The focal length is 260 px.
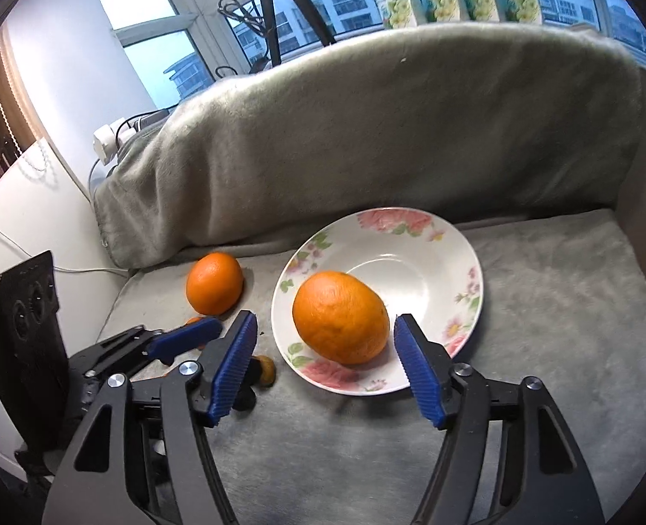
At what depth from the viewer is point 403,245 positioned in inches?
9.41

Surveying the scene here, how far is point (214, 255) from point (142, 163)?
0.524 feet

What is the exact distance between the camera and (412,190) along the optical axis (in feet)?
0.760

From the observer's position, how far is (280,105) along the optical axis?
7.33 inches

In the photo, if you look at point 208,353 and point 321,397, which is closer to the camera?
point 208,353

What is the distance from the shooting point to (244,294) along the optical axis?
298mm

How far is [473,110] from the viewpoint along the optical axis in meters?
0.155

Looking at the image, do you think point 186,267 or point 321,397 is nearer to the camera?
point 321,397

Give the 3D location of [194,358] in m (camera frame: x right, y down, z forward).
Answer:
(-0.148, 0.112, 0.264)

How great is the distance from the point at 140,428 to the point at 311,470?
0.476 feet

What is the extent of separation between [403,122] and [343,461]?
25.9 cm

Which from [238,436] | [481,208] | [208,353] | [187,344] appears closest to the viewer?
[208,353]

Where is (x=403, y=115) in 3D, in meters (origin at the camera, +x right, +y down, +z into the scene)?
(0.063, -0.114, 0.175)

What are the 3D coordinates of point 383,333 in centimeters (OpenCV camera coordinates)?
(4.0, 4.8, 16.7)

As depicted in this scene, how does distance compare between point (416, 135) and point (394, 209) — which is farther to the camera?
point (394, 209)

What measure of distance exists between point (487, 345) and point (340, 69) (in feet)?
0.774

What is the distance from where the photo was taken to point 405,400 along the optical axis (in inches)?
6.45

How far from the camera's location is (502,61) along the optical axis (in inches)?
4.54

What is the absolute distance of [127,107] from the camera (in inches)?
16.61

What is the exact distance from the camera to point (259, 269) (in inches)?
12.42

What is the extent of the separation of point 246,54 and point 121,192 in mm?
840

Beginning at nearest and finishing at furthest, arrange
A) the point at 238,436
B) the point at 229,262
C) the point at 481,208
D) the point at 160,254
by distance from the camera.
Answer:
the point at 238,436, the point at 481,208, the point at 229,262, the point at 160,254

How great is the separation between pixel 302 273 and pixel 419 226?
120 mm
